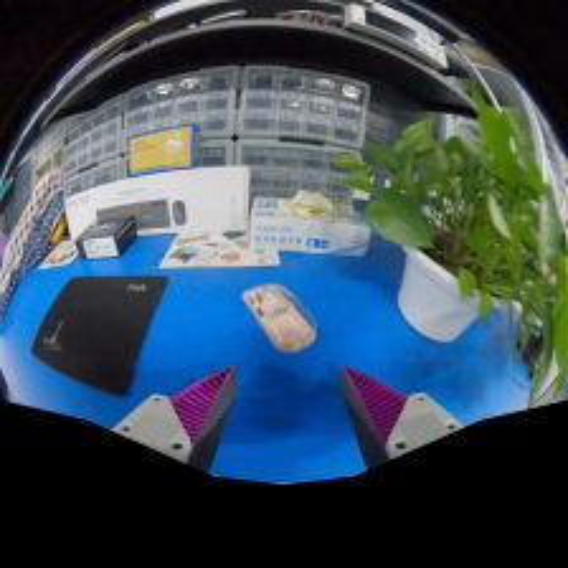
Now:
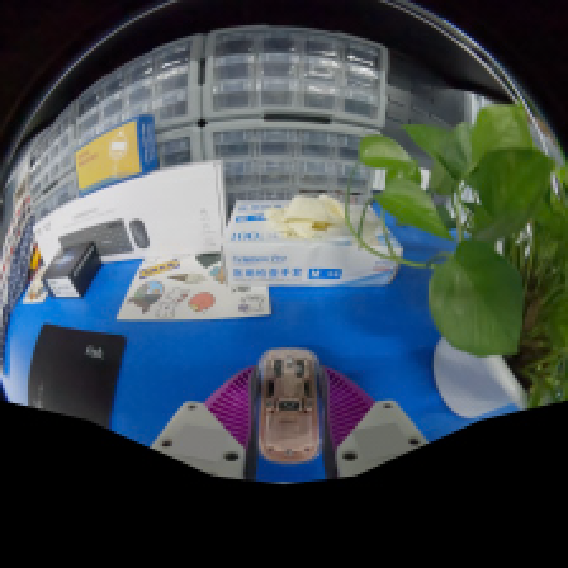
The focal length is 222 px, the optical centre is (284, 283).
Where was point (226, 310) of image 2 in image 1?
[249, 262]
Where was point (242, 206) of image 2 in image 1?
[260, 200]
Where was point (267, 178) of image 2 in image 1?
[278, 183]
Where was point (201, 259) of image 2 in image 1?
[227, 235]
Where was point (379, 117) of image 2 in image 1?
[359, 141]
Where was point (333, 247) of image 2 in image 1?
[323, 223]
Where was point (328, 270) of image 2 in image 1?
[319, 240]
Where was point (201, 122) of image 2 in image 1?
[234, 138]
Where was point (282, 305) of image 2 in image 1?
[288, 263]
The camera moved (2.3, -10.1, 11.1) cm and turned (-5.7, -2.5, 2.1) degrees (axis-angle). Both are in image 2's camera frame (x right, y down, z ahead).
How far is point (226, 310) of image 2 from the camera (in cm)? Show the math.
In image 1: (249, 262)
Lens distortion: small
Corrected for the turn = (249, 262) rotated by (5.7, 2.5, -2.1) degrees = (257, 241)
Parallax in y = 241 - 310 = -69 px
Pixels from centre = 241 - 283 = -42 px
Depth = (focal length × move down - pixels from centre × move ahead) / parallax = (222 × (-10.1) - (-42) × 11.1) / (-69) = (-2242.2 - (-466.2)) / (-69) = -1776 / (-69) = 25.7 cm
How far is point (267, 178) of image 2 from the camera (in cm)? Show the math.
In image 1: (278, 183)
Lens distortion: too large to triangulate
Depth ≈ 32.8 cm
